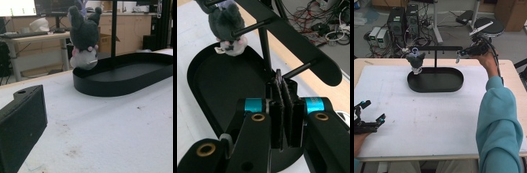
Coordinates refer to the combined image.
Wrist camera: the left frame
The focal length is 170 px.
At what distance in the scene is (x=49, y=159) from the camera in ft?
0.605

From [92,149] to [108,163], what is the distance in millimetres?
27

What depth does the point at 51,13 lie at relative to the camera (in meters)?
1.837

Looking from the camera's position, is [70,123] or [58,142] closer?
[58,142]

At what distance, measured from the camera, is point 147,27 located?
3352 millimetres

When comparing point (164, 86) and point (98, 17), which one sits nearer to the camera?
point (164, 86)

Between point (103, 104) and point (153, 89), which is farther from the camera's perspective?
point (153, 89)

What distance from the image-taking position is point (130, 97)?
30.1 cm

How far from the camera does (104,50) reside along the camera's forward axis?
7.225 ft

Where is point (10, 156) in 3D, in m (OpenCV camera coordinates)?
(-0.027, 0.025, 0.065)

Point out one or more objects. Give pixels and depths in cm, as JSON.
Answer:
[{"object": "black oval tray", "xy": [128, 83], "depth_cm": 30.4}]

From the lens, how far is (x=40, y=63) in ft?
6.359

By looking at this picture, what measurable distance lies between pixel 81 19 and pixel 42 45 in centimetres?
187.4

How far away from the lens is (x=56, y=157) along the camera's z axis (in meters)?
0.185

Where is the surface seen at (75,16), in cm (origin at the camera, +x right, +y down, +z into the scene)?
(-1.8, -12.8, 31.6)

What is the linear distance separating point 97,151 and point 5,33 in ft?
5.639

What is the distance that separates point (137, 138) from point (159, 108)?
0.272 feet

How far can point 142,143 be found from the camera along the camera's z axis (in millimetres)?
189
